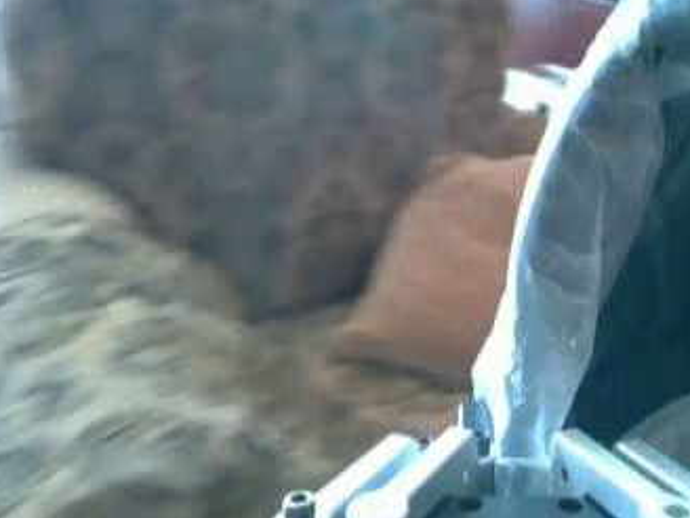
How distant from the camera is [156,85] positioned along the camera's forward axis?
3.398ft

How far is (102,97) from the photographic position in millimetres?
1008

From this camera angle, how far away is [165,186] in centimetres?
100.0

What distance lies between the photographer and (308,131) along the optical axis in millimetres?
1056

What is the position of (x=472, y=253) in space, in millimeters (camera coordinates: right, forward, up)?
(214, 1131, 7)

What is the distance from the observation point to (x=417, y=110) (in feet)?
3.784

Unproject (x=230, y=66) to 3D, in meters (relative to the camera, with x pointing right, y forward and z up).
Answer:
(-0.169, 1.073, 0.221)

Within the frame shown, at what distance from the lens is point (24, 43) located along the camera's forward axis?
96.3 cm

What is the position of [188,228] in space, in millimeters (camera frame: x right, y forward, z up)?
(-207, 983, 33)

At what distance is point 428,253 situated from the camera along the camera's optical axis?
3.778 ft

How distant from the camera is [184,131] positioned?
3.376 feet

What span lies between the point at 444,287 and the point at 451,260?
0.172 ft

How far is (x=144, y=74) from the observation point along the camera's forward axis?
103.3 centimetres
